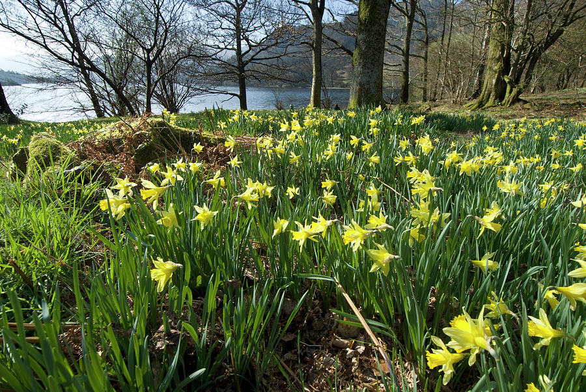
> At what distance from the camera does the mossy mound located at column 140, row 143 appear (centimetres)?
235.5 centimetres
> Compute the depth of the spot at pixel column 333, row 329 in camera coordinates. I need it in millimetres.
1169 millimetres
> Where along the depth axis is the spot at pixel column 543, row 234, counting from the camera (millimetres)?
1251 millimetres
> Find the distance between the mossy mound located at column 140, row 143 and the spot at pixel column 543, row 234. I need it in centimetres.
223.2 centimetres
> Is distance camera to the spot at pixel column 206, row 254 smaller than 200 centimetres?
yes
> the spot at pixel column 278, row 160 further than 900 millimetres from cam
yes
